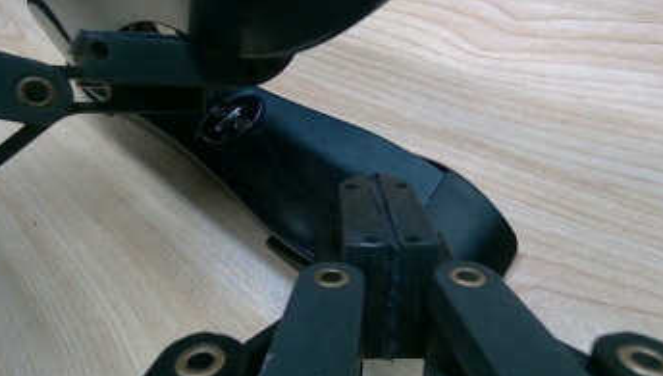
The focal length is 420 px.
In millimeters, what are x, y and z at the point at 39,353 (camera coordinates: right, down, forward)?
(-94, 53, 135)

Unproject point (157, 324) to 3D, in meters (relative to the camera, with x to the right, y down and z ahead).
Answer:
(-0.054, 0.043, 0.132)

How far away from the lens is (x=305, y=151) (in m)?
0.141

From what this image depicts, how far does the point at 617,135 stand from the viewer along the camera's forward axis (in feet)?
0.438

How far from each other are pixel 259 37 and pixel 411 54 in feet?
0.431

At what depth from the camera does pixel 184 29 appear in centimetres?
7.9

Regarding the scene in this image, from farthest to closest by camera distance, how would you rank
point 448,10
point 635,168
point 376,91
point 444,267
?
point 448,10
point 376,91
point 635,168
point 444,267

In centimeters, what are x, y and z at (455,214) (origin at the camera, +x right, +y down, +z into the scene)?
(3.4, 0.7, 11.6)

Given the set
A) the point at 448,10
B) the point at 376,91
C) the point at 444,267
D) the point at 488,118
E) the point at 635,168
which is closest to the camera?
the point at 444,267

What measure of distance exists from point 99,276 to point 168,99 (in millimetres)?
92

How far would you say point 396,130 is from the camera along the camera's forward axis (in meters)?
0.159

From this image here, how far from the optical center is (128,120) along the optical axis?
8.14 inches

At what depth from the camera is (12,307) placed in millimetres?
150

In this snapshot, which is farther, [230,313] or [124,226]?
[124,226]

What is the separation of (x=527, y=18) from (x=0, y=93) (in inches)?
7.47

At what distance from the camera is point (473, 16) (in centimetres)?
19.1

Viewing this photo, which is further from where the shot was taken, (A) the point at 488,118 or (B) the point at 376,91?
(B) the point at 376,91

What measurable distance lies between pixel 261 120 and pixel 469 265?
4.34 inches

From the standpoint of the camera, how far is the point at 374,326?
70mm

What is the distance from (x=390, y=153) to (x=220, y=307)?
7.1 cm

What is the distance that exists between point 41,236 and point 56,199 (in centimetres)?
1.9

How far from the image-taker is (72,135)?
209 millimetres

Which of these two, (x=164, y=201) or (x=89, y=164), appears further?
(x=89, y=164)
